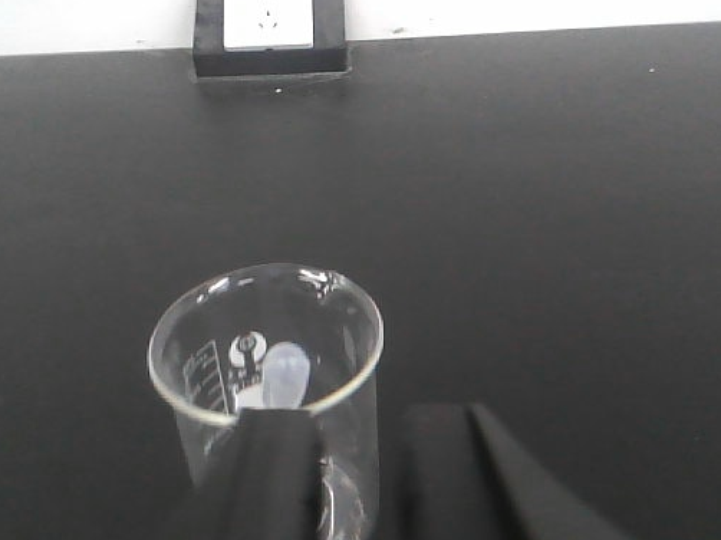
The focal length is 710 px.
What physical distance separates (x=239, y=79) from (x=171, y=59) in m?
0.10

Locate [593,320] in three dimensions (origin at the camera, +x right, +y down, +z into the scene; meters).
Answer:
(0.120, 0.026, 0.366)

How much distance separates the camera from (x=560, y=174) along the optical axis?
494 mm

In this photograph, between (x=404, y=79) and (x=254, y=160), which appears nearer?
(x=254, y=160)

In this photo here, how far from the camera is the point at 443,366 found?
1.127ft

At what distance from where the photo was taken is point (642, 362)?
0.34m

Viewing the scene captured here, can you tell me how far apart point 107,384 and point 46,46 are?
1.741 feet

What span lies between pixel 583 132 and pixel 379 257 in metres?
0.23

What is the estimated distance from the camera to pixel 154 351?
0.22m

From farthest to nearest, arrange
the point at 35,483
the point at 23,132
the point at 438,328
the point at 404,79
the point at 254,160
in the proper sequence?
1. the point at 404,79
2. the point at 23,132
3. the point at 254,160
4. the point at 438,328
5. the point at 35,483

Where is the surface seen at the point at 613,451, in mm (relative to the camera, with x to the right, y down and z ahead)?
(106, 76, 298)

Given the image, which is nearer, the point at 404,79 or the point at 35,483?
the point at 35,483

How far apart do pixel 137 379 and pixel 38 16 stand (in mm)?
535

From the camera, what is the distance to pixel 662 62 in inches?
25.76

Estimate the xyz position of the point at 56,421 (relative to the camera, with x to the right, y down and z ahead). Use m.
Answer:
(-0.139, 0.070, 0.327)

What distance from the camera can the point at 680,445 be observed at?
11.77 inches

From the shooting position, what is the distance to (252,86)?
0.65 m

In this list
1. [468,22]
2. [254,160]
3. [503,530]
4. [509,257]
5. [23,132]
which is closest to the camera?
[503,530]

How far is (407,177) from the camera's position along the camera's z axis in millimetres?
503

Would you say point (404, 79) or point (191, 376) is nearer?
point (191, 376)

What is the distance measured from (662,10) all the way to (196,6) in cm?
47.1

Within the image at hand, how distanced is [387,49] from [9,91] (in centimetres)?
36.3

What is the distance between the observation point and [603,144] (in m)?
0.53
